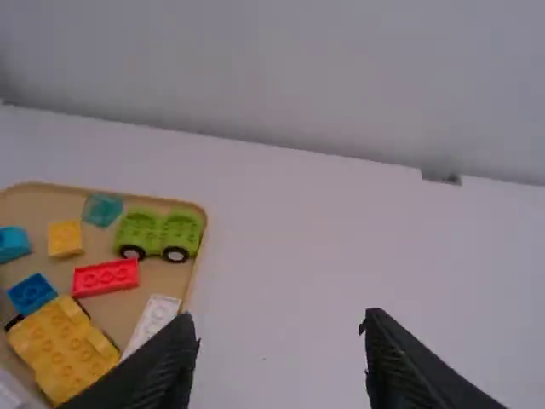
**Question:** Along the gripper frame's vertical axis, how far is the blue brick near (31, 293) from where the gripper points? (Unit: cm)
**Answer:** down 14.3 cm

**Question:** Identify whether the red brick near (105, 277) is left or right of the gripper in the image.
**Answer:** left

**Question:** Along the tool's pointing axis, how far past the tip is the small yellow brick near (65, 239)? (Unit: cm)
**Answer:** about 24.4 cm

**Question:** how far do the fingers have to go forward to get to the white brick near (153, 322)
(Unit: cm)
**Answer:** about 17.2 cm

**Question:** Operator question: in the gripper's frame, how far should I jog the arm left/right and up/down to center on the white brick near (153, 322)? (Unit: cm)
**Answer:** left 12.4 cm; down 17.1 cm

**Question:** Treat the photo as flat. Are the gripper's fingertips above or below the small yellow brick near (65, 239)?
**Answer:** below

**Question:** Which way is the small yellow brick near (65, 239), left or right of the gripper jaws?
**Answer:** left

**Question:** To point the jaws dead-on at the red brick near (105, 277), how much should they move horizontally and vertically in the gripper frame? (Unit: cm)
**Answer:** left 18.8 cm; down 15.0 cm

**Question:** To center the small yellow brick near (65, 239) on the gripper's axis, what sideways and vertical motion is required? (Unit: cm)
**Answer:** left 23.9 cm; down 12.0 cm

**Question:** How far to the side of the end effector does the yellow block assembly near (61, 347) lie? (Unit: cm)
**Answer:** left 19.3 cm

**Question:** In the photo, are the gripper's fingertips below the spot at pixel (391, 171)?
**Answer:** yes

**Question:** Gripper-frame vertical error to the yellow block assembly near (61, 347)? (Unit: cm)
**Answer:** down 16.5 cm

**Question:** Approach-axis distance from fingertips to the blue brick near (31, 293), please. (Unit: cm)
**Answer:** about 18.1 cm

